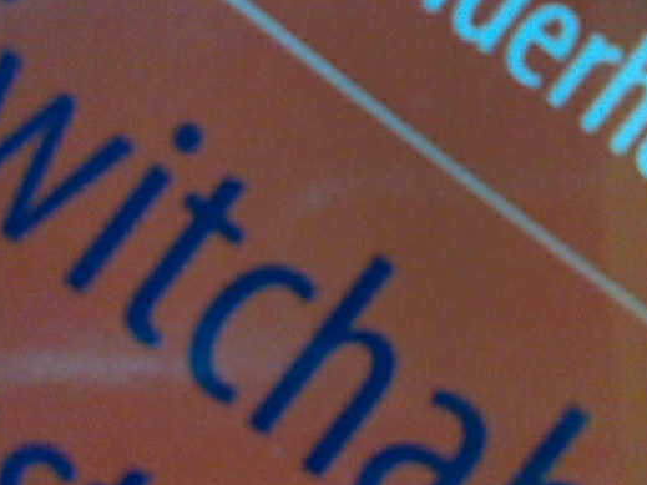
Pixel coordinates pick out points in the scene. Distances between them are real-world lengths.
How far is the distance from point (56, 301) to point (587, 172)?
0.033 metres

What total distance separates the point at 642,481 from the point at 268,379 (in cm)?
2.3

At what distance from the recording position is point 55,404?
47 millimetres

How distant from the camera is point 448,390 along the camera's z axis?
0.046 m

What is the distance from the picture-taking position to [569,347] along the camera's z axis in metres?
0.045

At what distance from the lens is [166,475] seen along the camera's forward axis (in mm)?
47

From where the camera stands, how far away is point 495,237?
0.151ft

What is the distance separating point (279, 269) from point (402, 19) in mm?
17

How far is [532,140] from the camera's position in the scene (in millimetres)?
46

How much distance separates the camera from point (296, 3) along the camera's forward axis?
0.047m

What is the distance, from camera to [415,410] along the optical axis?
0.046m

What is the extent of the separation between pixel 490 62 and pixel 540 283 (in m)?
0.014

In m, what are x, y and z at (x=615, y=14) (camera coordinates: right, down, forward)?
(0.018, -0.014, 0.046)

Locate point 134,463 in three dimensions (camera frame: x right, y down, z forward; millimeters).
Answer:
(-12, 13, 47)

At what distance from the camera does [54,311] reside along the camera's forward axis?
4.7 centimetres

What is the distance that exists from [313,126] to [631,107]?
0.063 feet

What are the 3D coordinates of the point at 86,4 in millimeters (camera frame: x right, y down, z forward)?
(-15, -15, 48)
